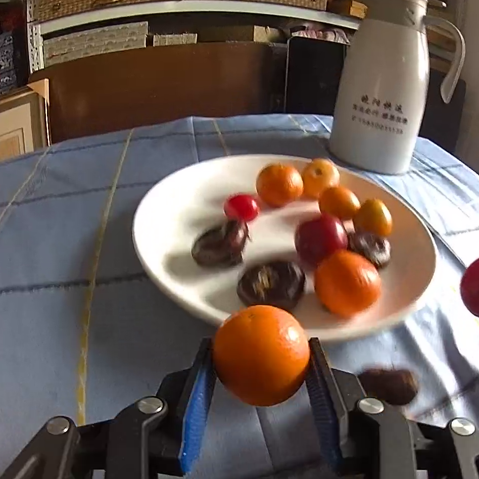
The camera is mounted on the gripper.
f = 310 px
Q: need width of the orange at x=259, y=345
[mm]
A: 35 millimeters or so.
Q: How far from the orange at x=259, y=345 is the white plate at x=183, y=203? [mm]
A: Looks like 217 millimeters.
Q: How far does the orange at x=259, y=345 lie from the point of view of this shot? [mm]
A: 100 millimeters from the camera.
